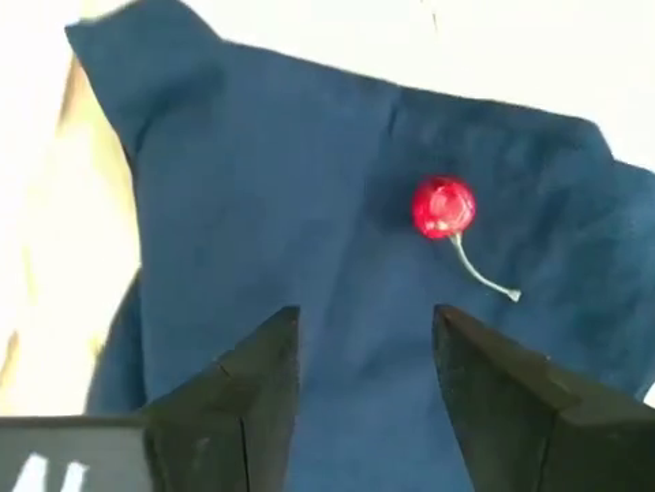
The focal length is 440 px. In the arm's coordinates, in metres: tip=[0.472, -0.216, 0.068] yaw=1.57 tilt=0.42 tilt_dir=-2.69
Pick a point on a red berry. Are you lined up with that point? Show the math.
Red berry: pixel (445, 204)
Spot straight below the gripper: (390, 297)
Offset right in the image ≈ 0.020 m
Offset up in the image ≈ 0.033 m
Image right, in the arm's axes = (cos(yaw), sin(yaw)) = (cos(1.57), sin(1.57)) = (0.001, 1.000)
Image up, in the arm's axes = (-sin(yaw), cos(yaw)) = (-1.000, 0.001)
Move = offset right × image right + offset up × image up = 0.020 × (0.001, 1.000) + 0.033 × (-1.000, 0.001) = (-0.033, 0.020) m
Goal = tip + move = (0.472, -0.216) + (-0.033, 0.020) = (0.439, -0.196) m
Distance to move = √((-0.033)² + 0.020²) = 0.039 m
Lined up (within 0.02 m)? 0.039 ≥ 0.02, so no
